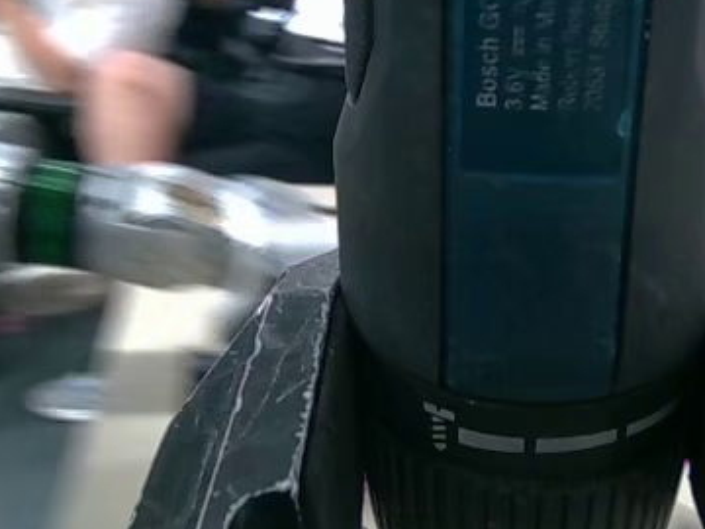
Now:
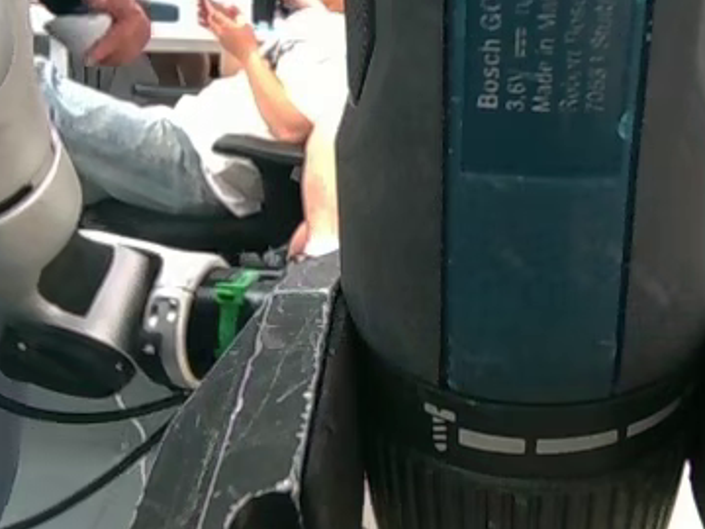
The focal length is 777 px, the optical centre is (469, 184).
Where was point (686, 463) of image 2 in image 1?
on the gripper
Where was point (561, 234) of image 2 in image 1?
moved
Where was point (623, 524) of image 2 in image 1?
on the gripper
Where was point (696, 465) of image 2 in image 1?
on the gripper
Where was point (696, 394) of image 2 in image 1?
on the gripper
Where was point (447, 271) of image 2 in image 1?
on the gripper
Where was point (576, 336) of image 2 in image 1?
on the gripper
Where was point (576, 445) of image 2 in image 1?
on the gripper
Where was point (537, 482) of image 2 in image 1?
on the gripper
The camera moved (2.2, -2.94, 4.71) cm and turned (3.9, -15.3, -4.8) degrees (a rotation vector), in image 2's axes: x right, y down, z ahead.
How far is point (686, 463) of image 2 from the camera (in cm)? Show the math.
Same point in image 1: it moves with the camera, so can't triangulate
Estimated depth ≈ 8.9 cm
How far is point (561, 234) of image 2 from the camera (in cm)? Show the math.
Same point in image 1: it moved, so can't triangulate
Estimated depth ≈ 6.5 cm
